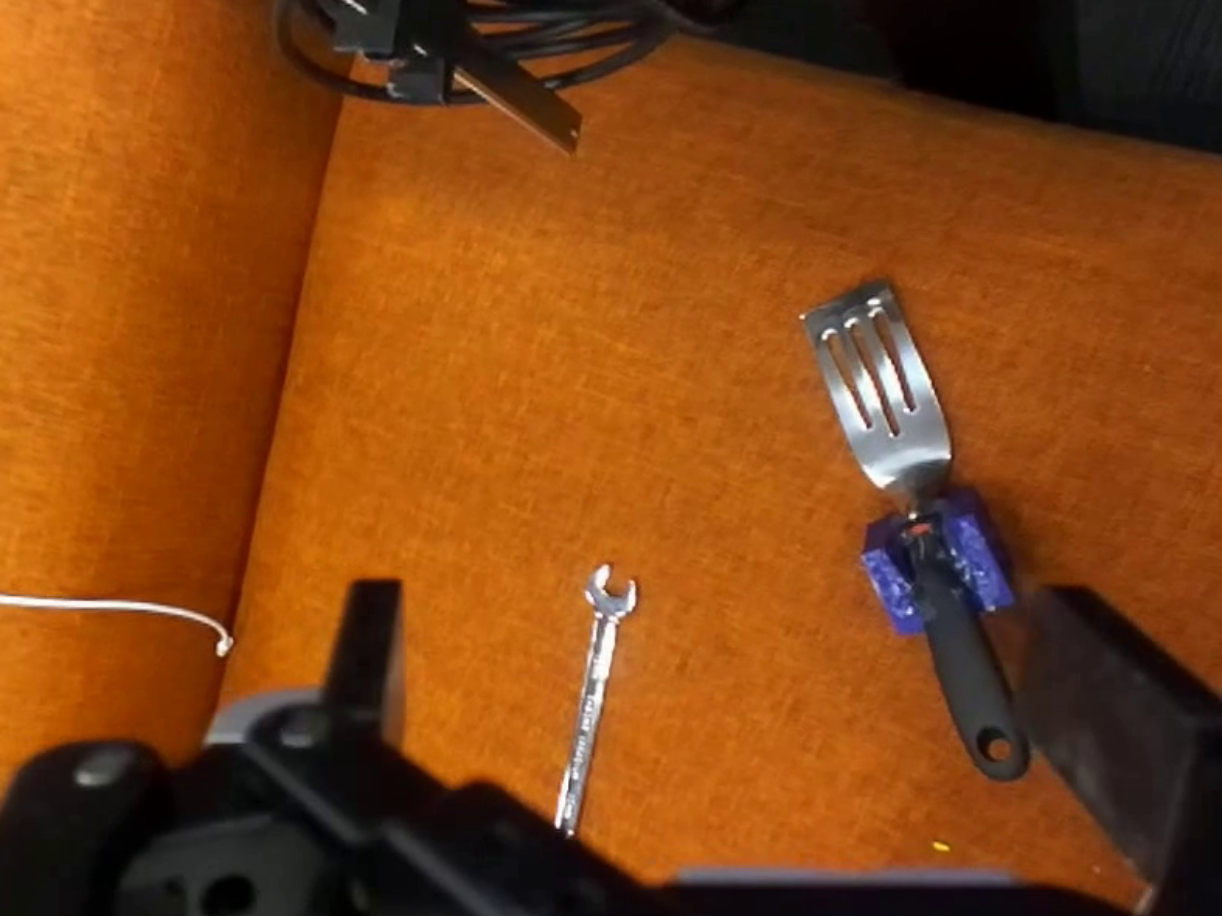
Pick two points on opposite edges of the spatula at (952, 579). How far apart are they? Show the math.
Real span ≈ 21.9 cm
Edge pixels: (846, 295), (1024, 771)
Apparent span = √((1024 − 846)² + (771 − 295)²) = 508 px
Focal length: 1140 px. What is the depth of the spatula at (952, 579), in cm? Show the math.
Distance from the camera = focal length × real span / apparent span = 1140 × 21.9 / 508 = 49.1 cm
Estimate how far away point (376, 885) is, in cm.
9.5
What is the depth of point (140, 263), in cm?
65.5
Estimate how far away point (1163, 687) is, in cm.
12.8
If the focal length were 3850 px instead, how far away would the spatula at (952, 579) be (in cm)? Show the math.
Distance from the camera = focal length × real span / apparent span = 3850 × 21.9 / 508 = 166.0 cm
